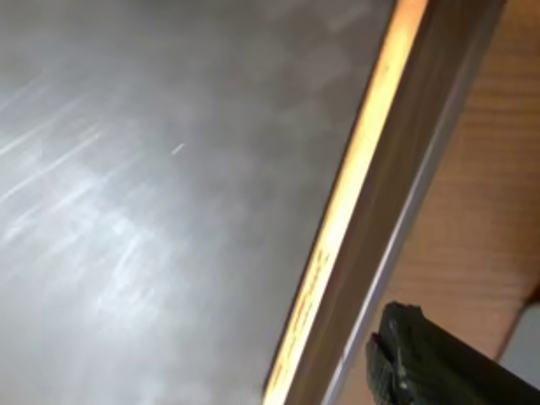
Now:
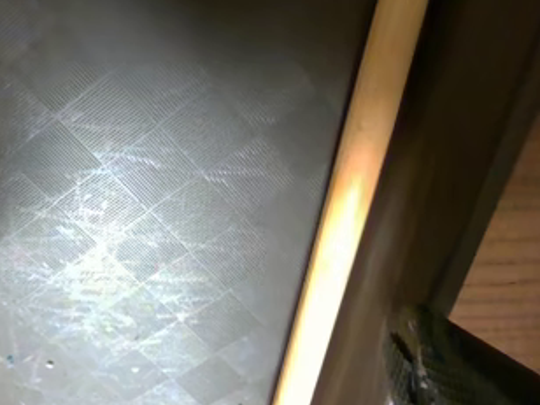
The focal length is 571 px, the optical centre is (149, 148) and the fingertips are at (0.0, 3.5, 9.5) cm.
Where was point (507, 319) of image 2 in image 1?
[503, 142]
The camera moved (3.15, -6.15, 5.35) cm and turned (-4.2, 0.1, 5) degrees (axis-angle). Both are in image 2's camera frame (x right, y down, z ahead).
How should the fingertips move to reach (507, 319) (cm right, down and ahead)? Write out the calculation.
Same point in image 1: (503, 142)
Lens distortion: small
With the camera's turn undone = (503, 142) rotated by (4.2, -0.1, -5) degrees = (500, 69)
Parallax in y = 69 - 319 = -250 px
Pixels from centre = 69 - 148 = -79 px
Depth = (focal length * move down - pixels from centre * move ahead) / parallax = (571 * (-6.15) - (-79) * 5.35) / (-250) = (-3511.65 - (-422.65)) / (-250) = -3089 / (-250) = 12.4 cm
Right of the camera ~ 7.9 cm
Down from the camera ~ 3.8 cm
From the fingertips = (right, down, depth) - fingertips = (7.9, 3.8, 12.4) - (0.0, 3.5, 9.5) = (7.9, 0.3, 2.9) cm
If I closed now, would that point be between the fingertips? no
